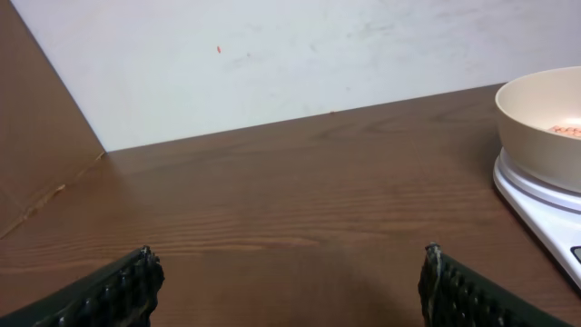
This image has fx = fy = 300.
Fingertips: closer than 28 inches to the bowl at column 539, row 98? Yes or no?

Yes

Left or right: where is the white scale at column 546, row 204 relative to the jaws?

Right

How much reach is still needed along the approach axis to get level with the white scale at column 546, row 204?

Around 6.1 inches

